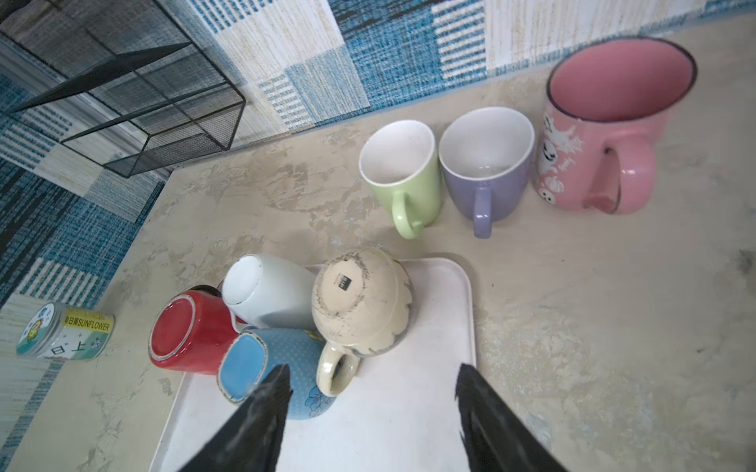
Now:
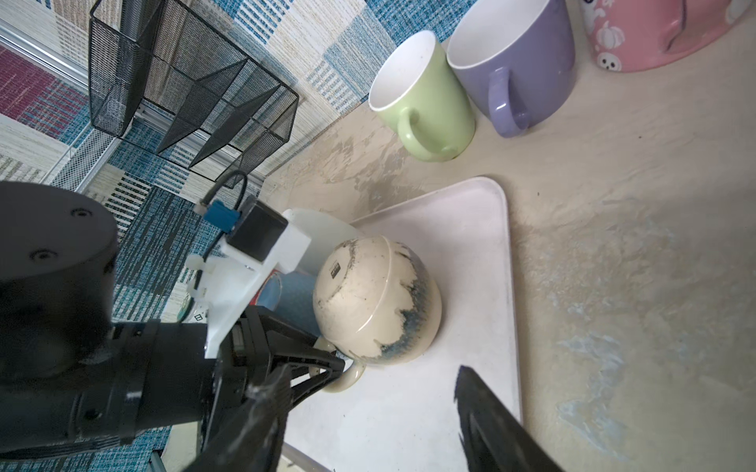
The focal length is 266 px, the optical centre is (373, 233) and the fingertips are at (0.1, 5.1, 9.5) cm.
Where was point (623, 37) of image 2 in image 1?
[563, 189]
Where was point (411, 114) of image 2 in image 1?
[405, 197]
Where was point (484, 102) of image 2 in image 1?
[467, 205]
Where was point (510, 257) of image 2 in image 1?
[474, 336]
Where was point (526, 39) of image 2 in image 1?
[509, 175]
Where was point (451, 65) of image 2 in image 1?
[444, 166]
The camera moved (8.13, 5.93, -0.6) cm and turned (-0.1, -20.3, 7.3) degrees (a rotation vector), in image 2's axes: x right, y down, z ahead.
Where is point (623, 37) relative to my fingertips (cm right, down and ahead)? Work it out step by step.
Match in image 1: (563, 189)
Lens distortion: small
Without the rotation = (563, 189) rotated by (0.1, 20.3, -7.3) degrees = (752, 127)
Shift in x = 752 - 623 = 129 px
Pixels from centre = 752 - 373 = 379 px
Depth = (focal length * move right - pixels from centre * move ahead) / shift = (266 * 8.13 - 379 * (-0.6)) / 129 = (2162.58 - (-227.4)) / 129 = 2389.98 / 129 = 18.5 cm
Right of the camera ~ 17.5 cm
Down from the camera ~ -12.8 cm
Offset = (right, down, depth) - fingertips = (17.5, -12.8, 18.5) - (0.1, 5.1, 9.5) = (17.4, -17.9, 9.0) cm
Would the fingertips close on that exact spot? no
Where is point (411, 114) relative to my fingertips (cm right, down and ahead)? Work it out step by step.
Match in image 1: (405, 197)
Lens distortion: small
Without the rotation = (405, 197) rotated by (0.1, 20.3, -7.3) degrees = (503, 182)
Shift in x = 503 - 411 = 92 px
Pixels from centre = 503 - 373 = 130 px
Depth = (focal length * move right - pixels from centre * move ahead) / shift = (266 * 8.13 - 130 * (-0.6)) / 92 = (2162.58 - (-78)) / 92 = 2240.58 / 92 = 24.4 cm
Right of the camera ~ 3.5 cm
Down from the camera ~ -10.2 cm
Offset = (right, down, depth) - fingertips = (3.5, -10.2, 24.4) - (0.1, 5.1, 9.5) = (3.4, -15.3, 14.9) cm
Would the fingertips close on that exact spot? no
